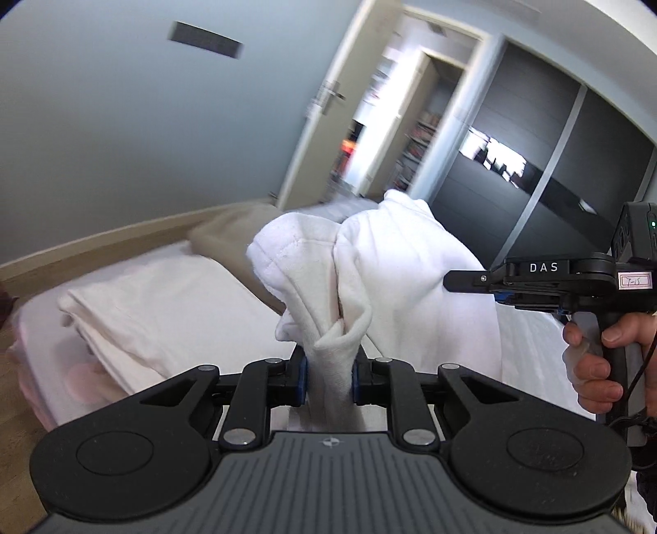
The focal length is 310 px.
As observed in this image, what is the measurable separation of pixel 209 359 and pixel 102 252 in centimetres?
132.0

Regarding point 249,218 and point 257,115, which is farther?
point 257,115

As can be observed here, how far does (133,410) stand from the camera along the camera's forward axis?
0.060 meters

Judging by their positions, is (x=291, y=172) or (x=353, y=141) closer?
(x=291, y=172)

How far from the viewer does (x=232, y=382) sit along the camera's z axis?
0.090 metres

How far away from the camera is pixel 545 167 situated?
1983mm

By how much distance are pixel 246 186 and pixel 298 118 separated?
23.43 inches

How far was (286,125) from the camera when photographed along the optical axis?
1.875 m

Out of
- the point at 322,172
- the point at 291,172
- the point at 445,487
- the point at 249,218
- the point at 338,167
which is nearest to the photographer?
the point at 445,487

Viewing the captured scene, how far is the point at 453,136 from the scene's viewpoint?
2247 millimetres

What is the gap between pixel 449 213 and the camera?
2.513m

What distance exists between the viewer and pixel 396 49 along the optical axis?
9.981 ft

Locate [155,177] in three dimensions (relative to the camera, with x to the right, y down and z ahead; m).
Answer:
(-0.850, -0.471, 1.259)

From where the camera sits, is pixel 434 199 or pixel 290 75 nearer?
pixel 290 75

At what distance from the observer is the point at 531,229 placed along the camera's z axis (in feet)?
7.201

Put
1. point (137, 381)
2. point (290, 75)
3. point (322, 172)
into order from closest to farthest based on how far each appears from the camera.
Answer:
1. point (137, 381)
2. point (290, 75)
3. point (322, 172)

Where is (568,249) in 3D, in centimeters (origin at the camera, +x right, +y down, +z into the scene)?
(206.2, -21.3, 206.0)

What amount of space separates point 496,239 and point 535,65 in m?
1.657

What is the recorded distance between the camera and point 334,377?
0.111m

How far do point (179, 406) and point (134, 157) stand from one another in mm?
1432

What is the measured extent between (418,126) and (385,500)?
15.469 ft

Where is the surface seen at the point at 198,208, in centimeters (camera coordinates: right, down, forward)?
(-77.3, -38.6, 164.6)

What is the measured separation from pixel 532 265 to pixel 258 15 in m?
1.671
